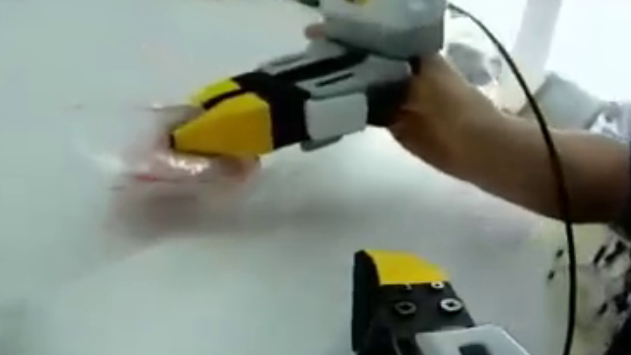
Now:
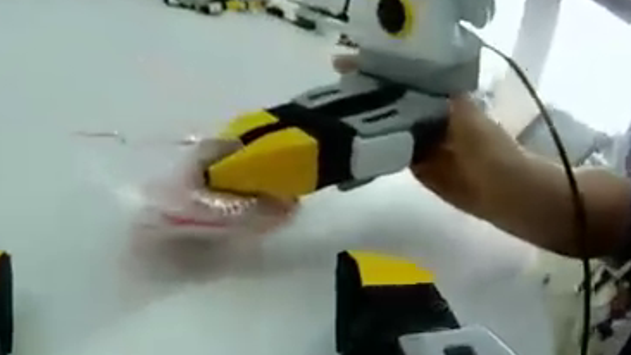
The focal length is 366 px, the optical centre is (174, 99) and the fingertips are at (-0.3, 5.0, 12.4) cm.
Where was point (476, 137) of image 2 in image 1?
[447, 99]
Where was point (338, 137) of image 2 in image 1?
[291, 100]
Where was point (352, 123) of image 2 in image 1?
[306, 87]
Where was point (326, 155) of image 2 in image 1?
[279, 118]
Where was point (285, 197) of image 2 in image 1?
[246, 156]
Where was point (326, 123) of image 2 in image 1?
[282, 87]
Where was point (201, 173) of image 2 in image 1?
[166, 137]
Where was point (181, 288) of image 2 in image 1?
[159, 245]
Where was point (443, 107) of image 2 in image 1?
[401, 70]
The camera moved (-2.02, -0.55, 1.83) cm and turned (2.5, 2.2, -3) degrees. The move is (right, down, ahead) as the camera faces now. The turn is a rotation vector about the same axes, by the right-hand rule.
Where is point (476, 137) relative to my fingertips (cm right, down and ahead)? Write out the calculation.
Same point in image 1: (447, 99)
Lens distortion: too large to triangulate
Depth ≈ 17.0 cm
Right of the camera ≈ 18.9 cm
Down from the camera ≈ 2.4 cm
Offset = (right, down, depth) − fingertips = (18.9, 2.4, 17.0) − (-0.3, 5.0, 12.4) = (19.2, -2.6, 4.6) cm
Would closing now pinch that exact spot? no
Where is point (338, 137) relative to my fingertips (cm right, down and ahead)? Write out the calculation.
Same point in image 1: (291, 100)
Lens distortion: too large to triangulate
Depth ≈ 14.8 cm
Right of the camera ≈ 7.2 cm
Down from the camera ≈ 1.7 cm
Offset = (right, down, depth) − fingertips = (7.2, 1.7, 14.8) − (-0.3, 5.0, 12.4) = (7.5, -3.3, 2.4) cm
Would closing now pinch that exact spot? no
